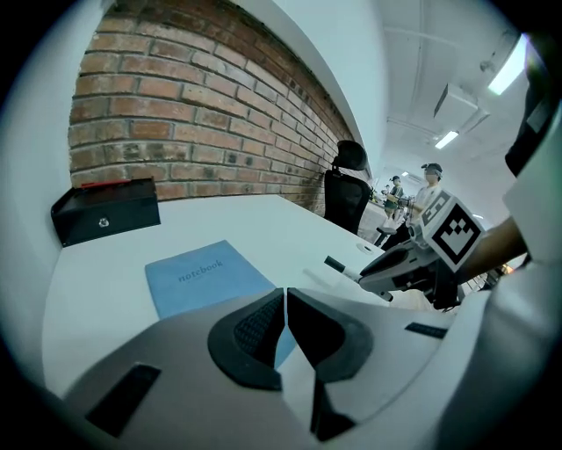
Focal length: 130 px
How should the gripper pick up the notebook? Grip it gently by one edge, holding the cover and pages together so it doesn't fall open.
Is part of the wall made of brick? Yes, it is.
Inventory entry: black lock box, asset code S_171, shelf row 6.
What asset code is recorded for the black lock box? The asset code recorded for the black lock box is S_171.
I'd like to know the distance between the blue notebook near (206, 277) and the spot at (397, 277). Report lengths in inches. 10.5 inches
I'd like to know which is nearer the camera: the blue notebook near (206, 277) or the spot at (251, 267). The blue notebook near (206, 277)
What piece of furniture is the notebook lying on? Table
